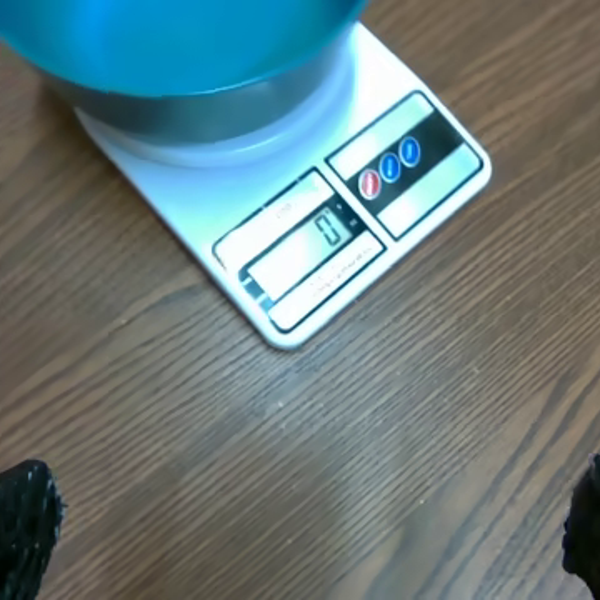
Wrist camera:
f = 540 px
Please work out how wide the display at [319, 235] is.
About 2.0 cm across.
